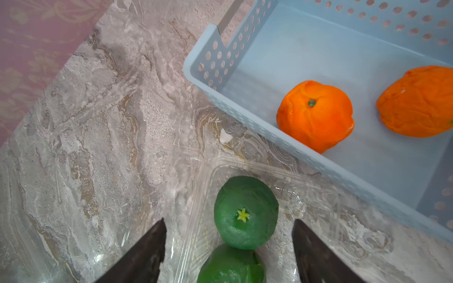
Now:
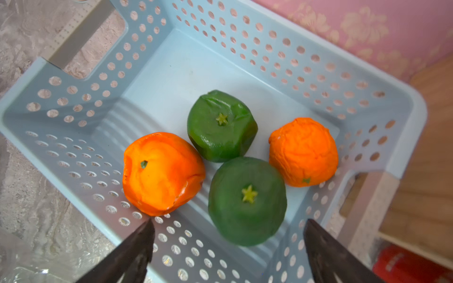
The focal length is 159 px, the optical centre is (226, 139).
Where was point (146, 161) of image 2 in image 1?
[314, 99]
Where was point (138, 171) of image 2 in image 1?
[306, 108]
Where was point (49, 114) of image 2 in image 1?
[204, 75]
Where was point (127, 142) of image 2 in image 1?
[249, 105]
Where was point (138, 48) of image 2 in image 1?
[256, 22]
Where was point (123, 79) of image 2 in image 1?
[242, 50]
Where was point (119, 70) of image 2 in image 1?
[242, 41]
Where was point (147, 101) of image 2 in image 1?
[261, 69]
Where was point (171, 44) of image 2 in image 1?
[277, 18]
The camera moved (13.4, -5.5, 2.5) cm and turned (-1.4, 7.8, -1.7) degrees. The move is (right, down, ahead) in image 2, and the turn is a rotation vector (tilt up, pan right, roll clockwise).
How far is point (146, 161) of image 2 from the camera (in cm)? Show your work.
Same point in image 1: (314, 99)
Lens distortion: small
Without the rotation = (314, 99) rotated by (1.4, -7.8, 1.7) degrees = (289, 100)
Disparity in x = 289 - 146 = 143 px
Pixels from centre = 289 - 226 = 63 px
Depth = (focal length * move right - pixels from centre * move ahead) / disparity = (159 * 13.4 - 63 * 2.5) / 143 = (2130.6 - 157.5) / 143 = 1973.1 / 143 = 13.8 cm
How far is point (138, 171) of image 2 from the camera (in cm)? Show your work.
Same point in image 1: (306, 108)
Lens distortion: small
Without the rotation = (306, 108) rotated by (1.4, -7.8, 1.7) degrees = (282, 108)
Disparity in x = 282 - 138 = 144 px
Pixels from centre = 282 - 226 = 56 px
Depth = (focal length * move right - pixels from centre * move ahead) / disparity = (159 * 13.4 - 56 * 2.5) / 144 = (2130.6 - 140) / 144 = 1990.6 / 144 = 13.8 cm
